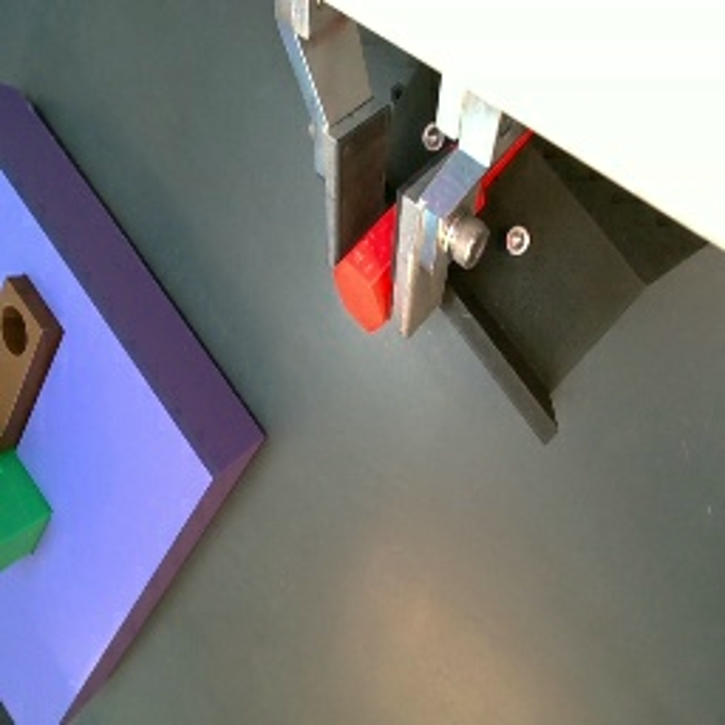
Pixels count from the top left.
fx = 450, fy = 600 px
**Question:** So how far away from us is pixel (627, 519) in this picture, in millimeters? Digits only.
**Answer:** 202

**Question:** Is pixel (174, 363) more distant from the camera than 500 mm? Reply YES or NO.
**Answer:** NO

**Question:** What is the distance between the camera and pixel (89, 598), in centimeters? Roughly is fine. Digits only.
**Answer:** 25

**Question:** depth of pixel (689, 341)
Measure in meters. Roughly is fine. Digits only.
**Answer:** 0.18

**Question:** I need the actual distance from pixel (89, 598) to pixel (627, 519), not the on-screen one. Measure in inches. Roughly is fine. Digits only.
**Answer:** 11

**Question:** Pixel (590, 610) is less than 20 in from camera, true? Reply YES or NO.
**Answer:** YES

